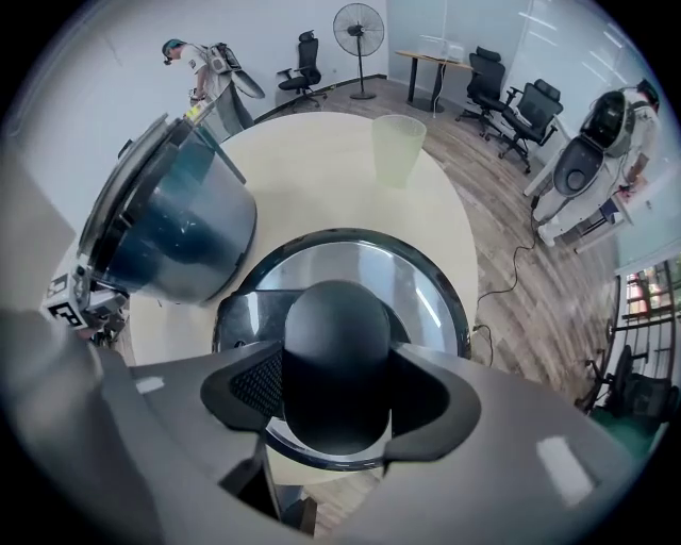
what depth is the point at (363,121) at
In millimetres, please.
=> 349 mm
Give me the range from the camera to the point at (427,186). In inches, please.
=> 9.9 in
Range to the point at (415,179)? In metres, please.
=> 0.260 m
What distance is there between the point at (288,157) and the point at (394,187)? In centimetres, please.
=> 26.4 cm
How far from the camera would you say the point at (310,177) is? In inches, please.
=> 11.7 in
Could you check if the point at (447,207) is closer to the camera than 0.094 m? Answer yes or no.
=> no
